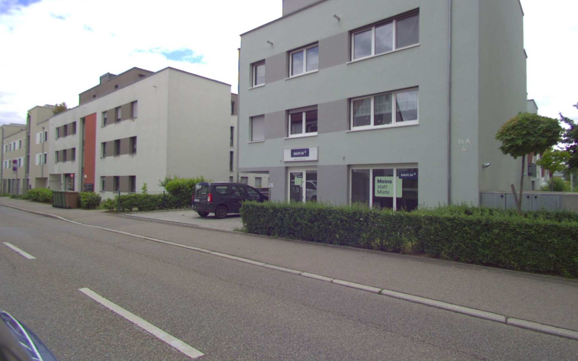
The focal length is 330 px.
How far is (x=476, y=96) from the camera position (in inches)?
405

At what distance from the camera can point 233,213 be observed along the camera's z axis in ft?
50.7

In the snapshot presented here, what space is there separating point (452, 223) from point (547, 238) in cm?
145

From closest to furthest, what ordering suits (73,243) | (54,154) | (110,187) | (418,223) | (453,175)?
(418,223)
(73,243)
(453,175)
(110,187)
(54,154)

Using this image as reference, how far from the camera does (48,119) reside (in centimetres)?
4774

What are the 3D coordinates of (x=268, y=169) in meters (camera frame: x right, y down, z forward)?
(-0.99, -0.54, 16.38)

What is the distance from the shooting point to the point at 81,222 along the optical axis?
14.5 m

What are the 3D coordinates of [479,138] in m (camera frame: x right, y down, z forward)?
(5.93, -1.28, 10.26)

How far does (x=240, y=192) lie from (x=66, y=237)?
24.4 feet

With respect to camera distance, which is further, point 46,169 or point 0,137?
point 0,137

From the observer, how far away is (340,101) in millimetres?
13632

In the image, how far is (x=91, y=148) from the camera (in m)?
32.5

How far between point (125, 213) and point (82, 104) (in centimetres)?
2828

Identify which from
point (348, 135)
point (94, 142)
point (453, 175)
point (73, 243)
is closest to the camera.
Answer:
point (73, 243)

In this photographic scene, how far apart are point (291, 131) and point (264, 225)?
7.05 metres

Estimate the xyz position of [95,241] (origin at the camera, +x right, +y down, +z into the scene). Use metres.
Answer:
(-5.56, 1.70, 9.65)

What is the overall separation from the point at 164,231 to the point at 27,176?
172ft

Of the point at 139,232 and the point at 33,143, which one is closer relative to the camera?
the point at 139,232

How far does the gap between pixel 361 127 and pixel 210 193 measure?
6.95 meters

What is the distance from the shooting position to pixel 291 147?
50.6 ft

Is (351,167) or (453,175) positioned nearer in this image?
(453,175)

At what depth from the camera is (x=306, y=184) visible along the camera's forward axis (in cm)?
1512

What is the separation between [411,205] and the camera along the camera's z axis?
54.5 ft
